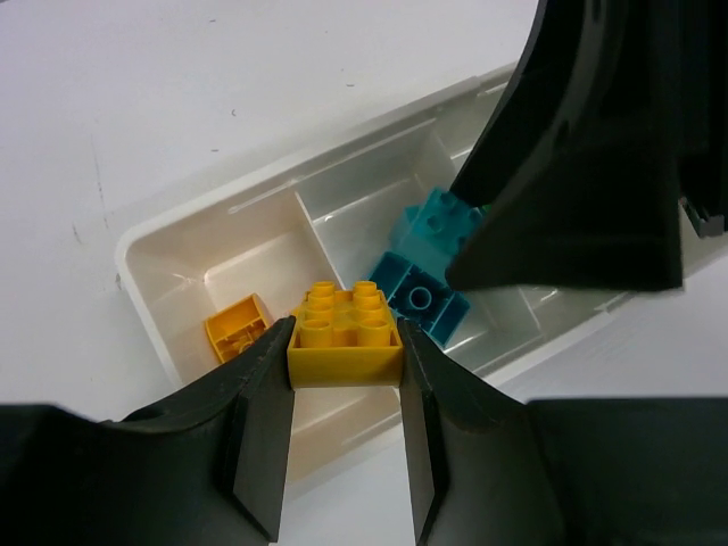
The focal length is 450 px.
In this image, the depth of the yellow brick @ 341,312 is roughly 145 mm.
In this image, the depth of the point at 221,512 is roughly 69 mm.
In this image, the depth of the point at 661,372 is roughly 312 mm.
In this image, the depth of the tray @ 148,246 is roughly 214 mm.
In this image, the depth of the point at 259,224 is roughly 263 mm.
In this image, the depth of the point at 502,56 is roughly 338 mm.
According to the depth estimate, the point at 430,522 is 78 mm from the camera.
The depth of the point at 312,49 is 325 mm.
